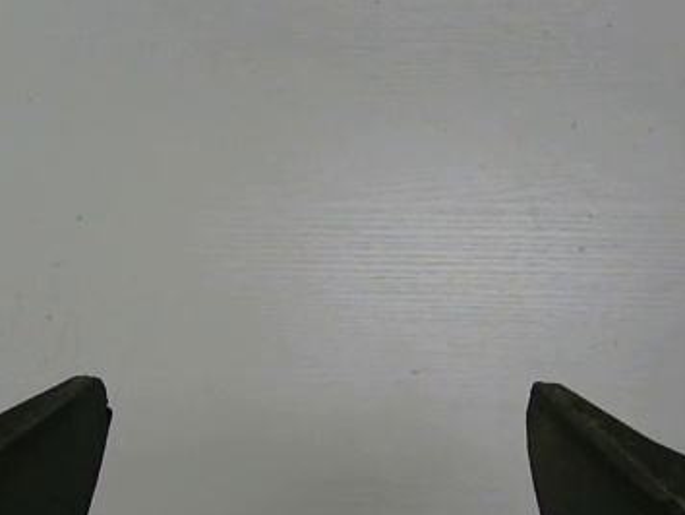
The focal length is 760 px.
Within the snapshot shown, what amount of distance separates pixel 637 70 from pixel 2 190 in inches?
15.18

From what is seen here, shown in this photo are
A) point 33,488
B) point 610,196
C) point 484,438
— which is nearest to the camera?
point 33,488

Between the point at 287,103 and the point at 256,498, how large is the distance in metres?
0.23

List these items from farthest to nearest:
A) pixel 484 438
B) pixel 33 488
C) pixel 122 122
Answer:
pixel 122 122
pixel 484 438
pixel 33 488

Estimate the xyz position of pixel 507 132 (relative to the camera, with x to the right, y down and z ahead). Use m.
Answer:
(0.096, -0.072, 0.448)

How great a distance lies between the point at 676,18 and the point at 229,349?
0.33 m

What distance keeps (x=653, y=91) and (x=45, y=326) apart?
38.0 cm

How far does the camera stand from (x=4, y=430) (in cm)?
11.0

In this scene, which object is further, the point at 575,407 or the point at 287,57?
the point at 287,57

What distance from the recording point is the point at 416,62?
463 mm

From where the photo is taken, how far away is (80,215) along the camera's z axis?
45.6cm

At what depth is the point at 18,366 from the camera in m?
0.44

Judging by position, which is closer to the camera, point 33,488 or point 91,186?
point 33,488

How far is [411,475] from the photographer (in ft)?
1.33

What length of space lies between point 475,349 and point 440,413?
0.04 meters

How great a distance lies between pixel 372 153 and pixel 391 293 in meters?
0.08

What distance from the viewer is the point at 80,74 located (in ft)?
1.57

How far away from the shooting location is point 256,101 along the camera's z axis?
0.47 metres

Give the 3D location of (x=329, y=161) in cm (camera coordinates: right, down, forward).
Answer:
(-0.7, -5.6, 45.2)

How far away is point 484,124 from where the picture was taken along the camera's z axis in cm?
45.0

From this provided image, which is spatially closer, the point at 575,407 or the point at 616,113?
the point at 575,407

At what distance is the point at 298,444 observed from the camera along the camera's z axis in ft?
1.36

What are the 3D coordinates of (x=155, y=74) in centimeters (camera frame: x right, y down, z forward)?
(-11.4, -11.2, 47.4)
